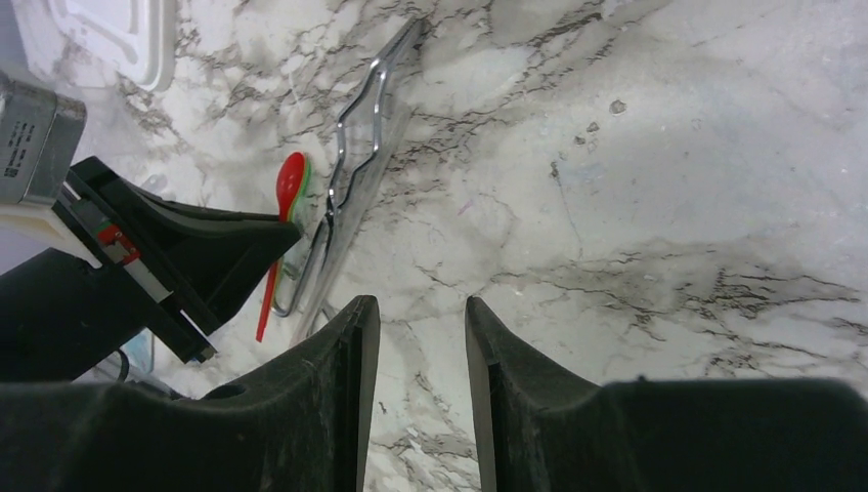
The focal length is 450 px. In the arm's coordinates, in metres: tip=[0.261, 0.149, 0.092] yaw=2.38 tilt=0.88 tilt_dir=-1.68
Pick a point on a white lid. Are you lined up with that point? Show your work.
White lid: pixel (122, 30)
Going straight down, the gripper lands at: (526, 258)
Gap right in the picture ~ -0.358 m
Gap up in the picture ~ 0.155 m
Picture right, in the arm's axes = (cos(yaw), sin(yaw)) = (cos(2.38), sin(2.38)) = (-0.724, 0.690)
Picture up, in the arm's axes = (-sin(yaw), cos(yaw)) = (-0.690, -0.724)
Move = gap right * picture right + gap up * picture up = -0.358 * (-0.724, 0.690) + 0.155 * (-0.690, -0.724) = (0.152, -0.359) m
Goal = tip + move = (0.261, 0.149) + (0.152, -0.359) = (0.413, -0.210) m
Length of the move = sqrt(0.152**2 + (-0.359)**2) = 0.390 m
Lined up (within 0.02 m)? 0.390 >= 0.02, so no
